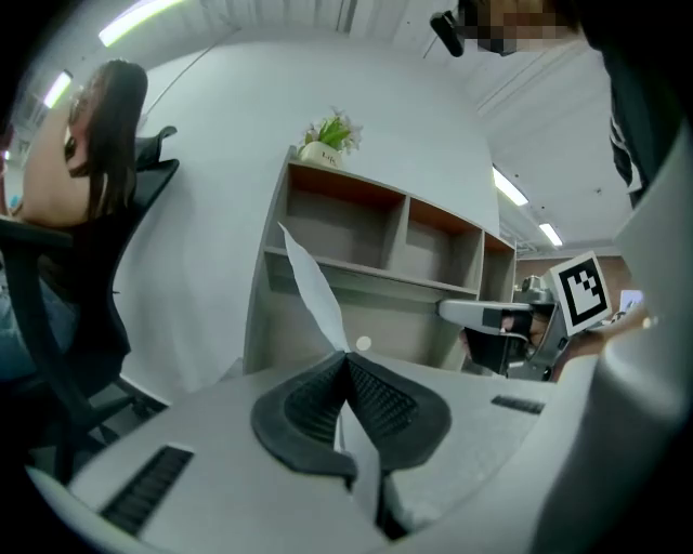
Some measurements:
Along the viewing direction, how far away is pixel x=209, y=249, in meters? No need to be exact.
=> 0.41 m.
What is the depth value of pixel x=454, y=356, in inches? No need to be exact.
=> 18 in.
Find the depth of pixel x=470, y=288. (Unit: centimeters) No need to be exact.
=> 47 cm.
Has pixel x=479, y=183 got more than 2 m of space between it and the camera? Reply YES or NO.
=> NO.
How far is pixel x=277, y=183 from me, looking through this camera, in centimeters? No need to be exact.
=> 32 cm.
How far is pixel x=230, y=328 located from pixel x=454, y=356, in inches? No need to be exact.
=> 29 in.
